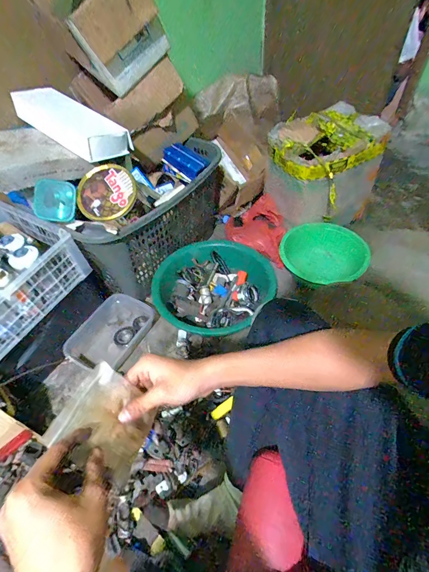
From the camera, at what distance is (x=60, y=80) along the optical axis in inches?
35.21

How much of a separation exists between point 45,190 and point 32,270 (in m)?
0.189

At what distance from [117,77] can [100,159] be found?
23.7 centimetres

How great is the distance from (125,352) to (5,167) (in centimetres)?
55.4

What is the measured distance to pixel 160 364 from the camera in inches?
14.73

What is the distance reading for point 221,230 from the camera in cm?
121.5

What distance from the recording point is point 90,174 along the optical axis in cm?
73.5

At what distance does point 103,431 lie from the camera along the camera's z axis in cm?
33.4

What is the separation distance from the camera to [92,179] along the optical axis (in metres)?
0.736

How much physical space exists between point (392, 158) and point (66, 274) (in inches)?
38.00

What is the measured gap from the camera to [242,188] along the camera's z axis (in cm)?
117.7

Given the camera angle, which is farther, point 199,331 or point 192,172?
point 192,172

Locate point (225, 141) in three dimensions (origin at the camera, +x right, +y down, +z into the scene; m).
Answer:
(0.050, -0.640, 1.313)

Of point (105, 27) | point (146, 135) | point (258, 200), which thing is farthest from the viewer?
point (258, 200)

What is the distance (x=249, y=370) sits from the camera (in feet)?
1.291

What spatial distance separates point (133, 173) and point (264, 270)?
0.486m

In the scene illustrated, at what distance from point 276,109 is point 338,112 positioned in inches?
13.57

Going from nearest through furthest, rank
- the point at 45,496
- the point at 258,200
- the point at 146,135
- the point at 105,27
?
the point at 45,496, the point at 105,27, the point at 146,135, the point at 258,200

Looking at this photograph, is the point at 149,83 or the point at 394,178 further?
the point at 394,178

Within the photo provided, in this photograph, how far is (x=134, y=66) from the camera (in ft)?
2.483

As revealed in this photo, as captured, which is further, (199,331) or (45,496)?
(199,331)

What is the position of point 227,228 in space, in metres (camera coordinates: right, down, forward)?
(0.053, -0.234, 1.212)

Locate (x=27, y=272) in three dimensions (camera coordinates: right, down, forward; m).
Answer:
(-0.425, -0.032, 0.672)
